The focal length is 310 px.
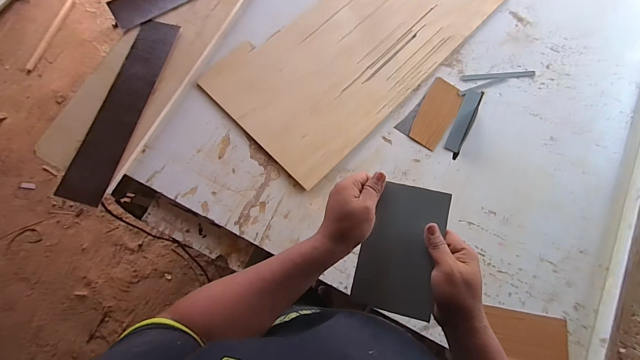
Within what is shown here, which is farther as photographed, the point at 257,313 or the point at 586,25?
the point at 586,25

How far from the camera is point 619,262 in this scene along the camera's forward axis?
2.155 ft

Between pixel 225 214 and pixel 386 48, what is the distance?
22.68 inches

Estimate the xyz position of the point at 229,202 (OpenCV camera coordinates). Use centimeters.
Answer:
(-20.6, 5.0, 70.1)

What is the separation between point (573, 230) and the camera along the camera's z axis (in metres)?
0.698

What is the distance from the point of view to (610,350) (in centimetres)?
60.6

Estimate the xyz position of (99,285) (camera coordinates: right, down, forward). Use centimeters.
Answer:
(-89.3, 42.7, 126.2)

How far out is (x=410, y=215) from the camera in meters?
0.443

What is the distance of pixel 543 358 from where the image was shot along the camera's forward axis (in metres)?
0.640

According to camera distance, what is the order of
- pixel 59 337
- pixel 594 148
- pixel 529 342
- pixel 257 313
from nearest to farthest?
1. pixel 257 313
2. pixel 529 342
3. pixel 594 148
4. pixel 59 337

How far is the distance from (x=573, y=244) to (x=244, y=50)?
35.83 inches

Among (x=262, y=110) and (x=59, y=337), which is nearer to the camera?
(x=262, y=110)

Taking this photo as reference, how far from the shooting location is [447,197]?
0.431 m

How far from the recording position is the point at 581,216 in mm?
703

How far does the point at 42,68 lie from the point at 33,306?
3.661ft

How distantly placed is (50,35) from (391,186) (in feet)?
6.469

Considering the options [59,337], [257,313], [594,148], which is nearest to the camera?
[257,313]

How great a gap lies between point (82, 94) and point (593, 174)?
120.7 centimetres

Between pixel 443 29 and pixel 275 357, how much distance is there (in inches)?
33.38

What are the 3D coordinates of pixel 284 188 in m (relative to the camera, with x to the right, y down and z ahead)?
(-0.082, 0.019, 0.710)

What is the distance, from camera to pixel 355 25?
79.2 centimetres

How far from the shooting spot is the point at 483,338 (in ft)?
1.185
